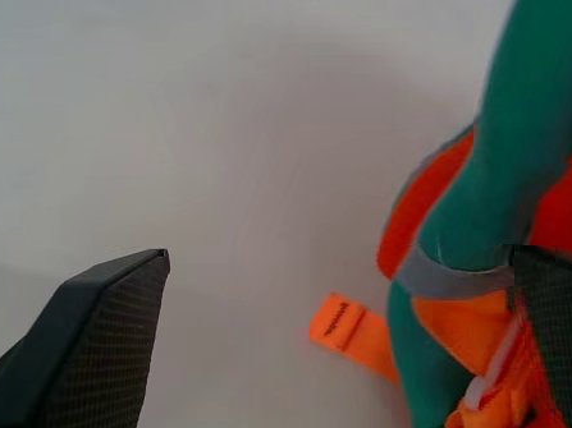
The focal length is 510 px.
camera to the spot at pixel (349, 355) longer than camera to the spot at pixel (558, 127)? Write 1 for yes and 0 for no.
1

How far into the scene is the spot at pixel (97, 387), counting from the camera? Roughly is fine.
7 cm

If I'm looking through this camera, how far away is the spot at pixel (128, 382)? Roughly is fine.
8 cm

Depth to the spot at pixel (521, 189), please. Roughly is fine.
8 cm

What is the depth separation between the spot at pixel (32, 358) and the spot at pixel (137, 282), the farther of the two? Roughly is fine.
2 cm

